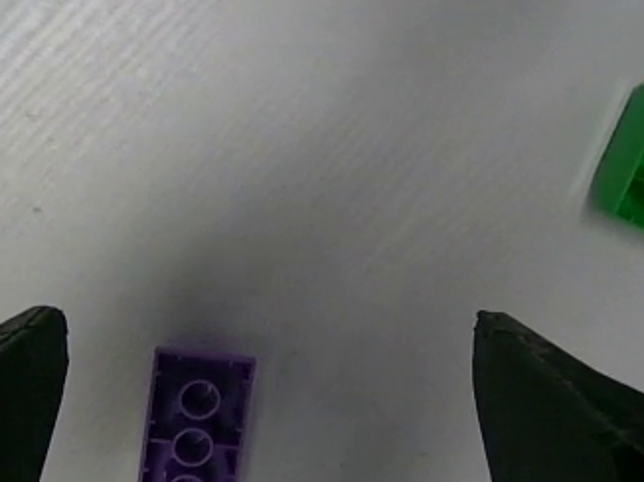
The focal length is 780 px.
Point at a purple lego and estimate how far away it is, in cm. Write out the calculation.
Pixel: (196, 415)
Edges: (146, 441), (240, 453)
Apparent size = sqrt((240 - 146)**2 + (453 - 441)**2) = 95 px
Physical size ~ 3.0 cm
Depth = focal length * physical size / apparent size = 780 * 3.0 / 95 = 24.6 cm
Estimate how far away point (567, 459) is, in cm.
9.7
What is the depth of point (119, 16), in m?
0.24
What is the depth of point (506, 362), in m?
0.12
